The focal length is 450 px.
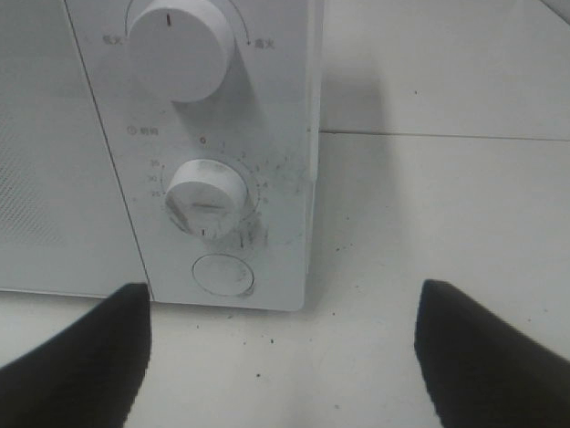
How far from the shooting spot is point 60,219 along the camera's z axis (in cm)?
25.1

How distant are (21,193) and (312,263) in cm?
19.2

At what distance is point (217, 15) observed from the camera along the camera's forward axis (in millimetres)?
166

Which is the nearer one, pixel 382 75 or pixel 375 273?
pixel 375 273

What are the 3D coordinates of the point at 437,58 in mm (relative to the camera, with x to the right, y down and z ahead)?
(215, -219, 640)

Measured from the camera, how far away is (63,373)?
7.6 centimetres

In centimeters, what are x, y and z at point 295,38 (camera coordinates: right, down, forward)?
(0.4, -6.8, 17.4)

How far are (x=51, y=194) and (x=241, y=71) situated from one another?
0.419 feet

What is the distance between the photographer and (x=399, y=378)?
0.871 ft

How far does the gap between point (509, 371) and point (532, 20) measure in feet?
2.826

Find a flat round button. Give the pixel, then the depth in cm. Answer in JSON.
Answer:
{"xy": [222, 275], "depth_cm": 26.5}

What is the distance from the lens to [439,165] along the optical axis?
0.436 m

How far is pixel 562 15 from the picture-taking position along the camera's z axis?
0.776 m

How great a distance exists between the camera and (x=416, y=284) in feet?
1.053

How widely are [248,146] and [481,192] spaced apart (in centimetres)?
27.4

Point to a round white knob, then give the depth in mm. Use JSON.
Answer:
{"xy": [206, 198], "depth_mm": 207}

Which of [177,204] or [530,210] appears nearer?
[177,204]

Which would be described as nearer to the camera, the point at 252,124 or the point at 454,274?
the point at 252,124

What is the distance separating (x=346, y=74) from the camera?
0.598 meters
